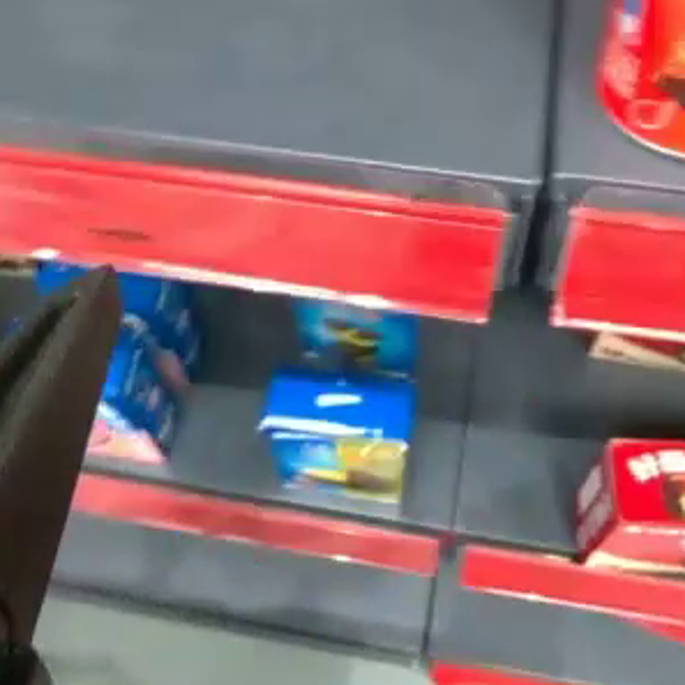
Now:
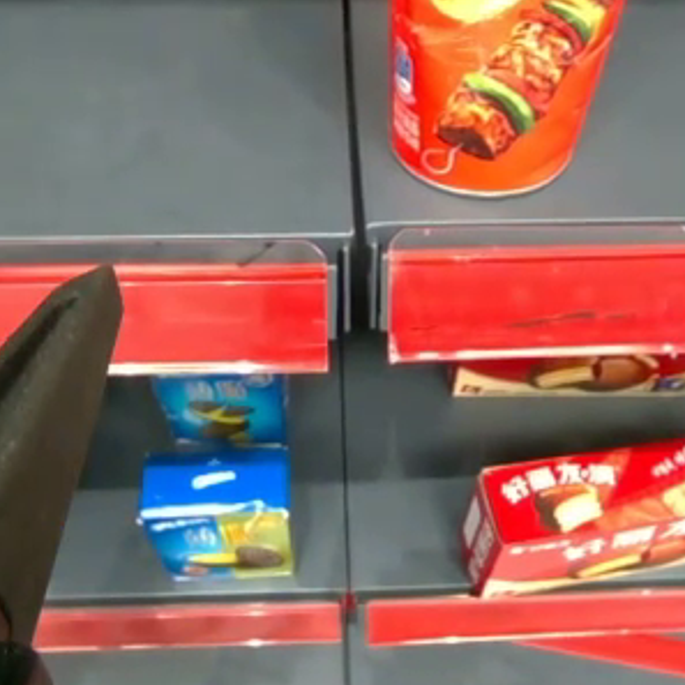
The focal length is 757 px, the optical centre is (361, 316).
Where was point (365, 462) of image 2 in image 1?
[490, 408]
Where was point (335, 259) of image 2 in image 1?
[515, 208]
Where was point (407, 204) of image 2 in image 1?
[603, 157]
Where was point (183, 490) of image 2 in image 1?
[307, 405]
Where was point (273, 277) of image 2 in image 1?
[444, 217]
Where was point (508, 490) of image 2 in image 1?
[636, 466]
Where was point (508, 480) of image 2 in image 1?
[638, 456]
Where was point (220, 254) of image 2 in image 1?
[394, 186]
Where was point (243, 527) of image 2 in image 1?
[359, 451]
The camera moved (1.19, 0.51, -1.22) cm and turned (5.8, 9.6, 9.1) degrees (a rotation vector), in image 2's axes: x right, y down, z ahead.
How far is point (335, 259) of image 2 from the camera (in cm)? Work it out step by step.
In image 1: (515, 208)
Lens distortion: small
Without the rotation = (515, 208) rotated by (-5.8, -9.6, -9.1) degrees = (373, 274)
Shift in x = 373 − 335 = 38 px
Pixels from centre = 373 − 361 = 12 px
Depth = (focal length × move right − pixels from centre × move ahead) / shift = (757 × 1.19 − 12 × (-1.22)) / 38 = (900.83 − (-14.64)) / 38 = 915.47 / 38 = 24.1 cm
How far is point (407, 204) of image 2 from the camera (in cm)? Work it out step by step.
In image 1: (603, 157)
Lens distortion: small
Without the rotation = (603, 157) rotated by (-5.8, -9.6, -9.1) degrees = (446, 215)
Shift in x = 446 − 407 = 39 px
Pixels from centre = 446 − 361 = 85 px
Depth = (focal length × move right − pixels from centre × move ahead) / shift = (757 × 1.19 − 85 × (-1.22)) / 39 = (900.83 − (-103.7)) / 39 = 1004.53 / 39 = 25.8 cm
